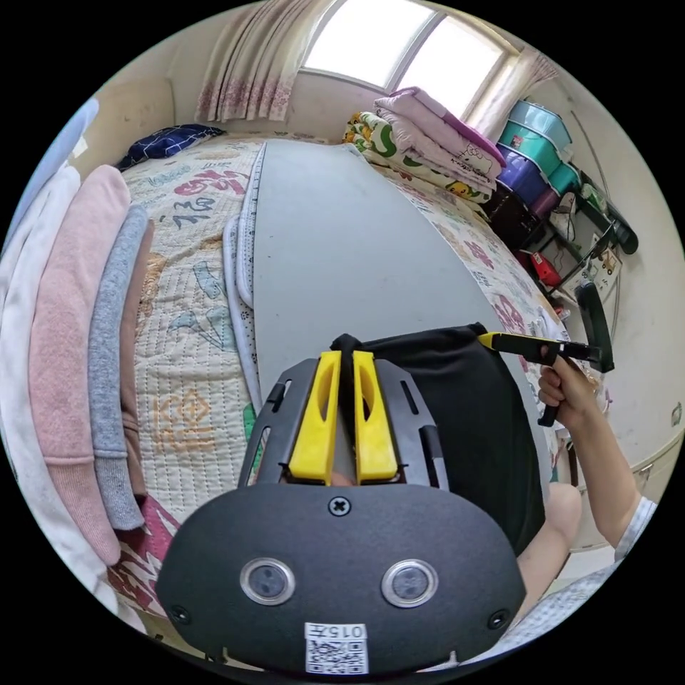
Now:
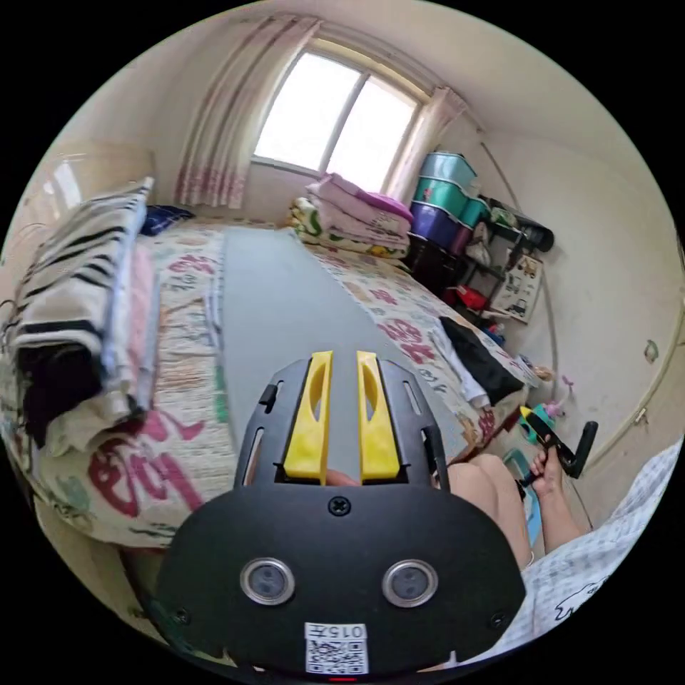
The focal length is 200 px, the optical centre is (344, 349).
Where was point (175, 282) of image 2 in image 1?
[181, 212]
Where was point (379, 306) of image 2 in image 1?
[480, 269]
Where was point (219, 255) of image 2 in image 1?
[254, 168]
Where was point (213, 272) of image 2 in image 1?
[243, 192]
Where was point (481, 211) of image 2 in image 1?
[573, 181]
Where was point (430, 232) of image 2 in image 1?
[515, 184]
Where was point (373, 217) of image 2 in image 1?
[461, 148]
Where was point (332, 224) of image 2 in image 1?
[411, 145]
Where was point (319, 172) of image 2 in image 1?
[387, 89]
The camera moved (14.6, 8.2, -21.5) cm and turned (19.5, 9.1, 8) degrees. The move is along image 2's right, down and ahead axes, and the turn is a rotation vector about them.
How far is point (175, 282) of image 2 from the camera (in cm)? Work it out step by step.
In image 1: (181, 212)
Lens distortion: too large to triangulate
Estimated depth: about 47.6 cm
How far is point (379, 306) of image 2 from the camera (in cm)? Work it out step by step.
In image 1: (480, 269)
Lens distortion: too large to triangulate
Estimated depth: about 82.5 cm
